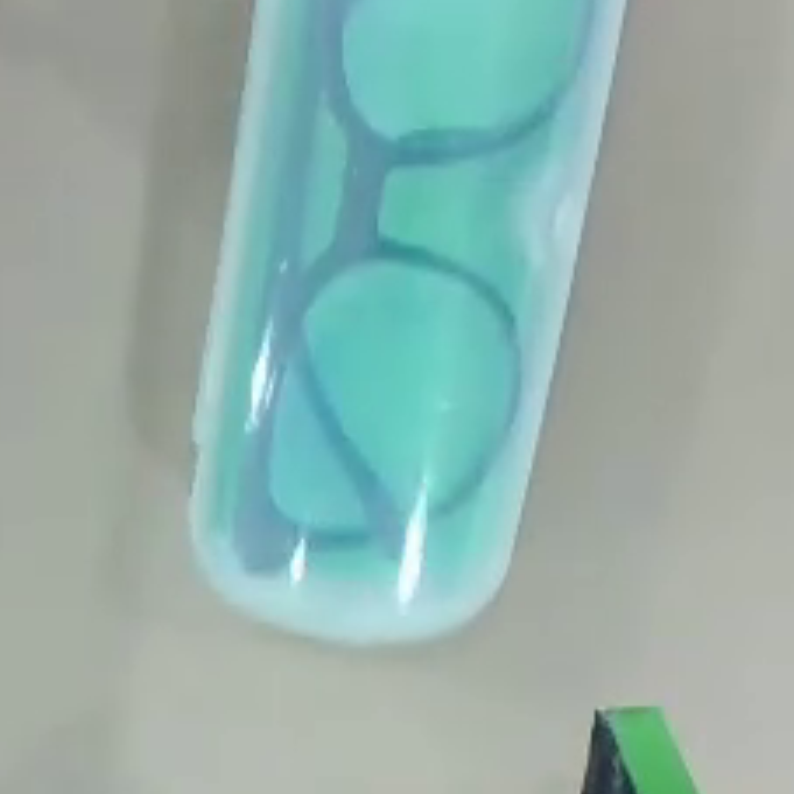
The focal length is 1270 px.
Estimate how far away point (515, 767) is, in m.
0.270
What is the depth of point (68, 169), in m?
0.230
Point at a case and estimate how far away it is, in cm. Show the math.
Pixel: (417, 173)
Edge pixels: (237, 155), (586, 210)
Size in pixels = √((586 - 237)² + (210 - 155)²) = 353 px
Physical size ≈ 6.2 cm
Distance = focal length × physical size / size in pixels = 1270 × 6.2 / 353 = 22.3 cm
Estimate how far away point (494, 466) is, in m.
0.229
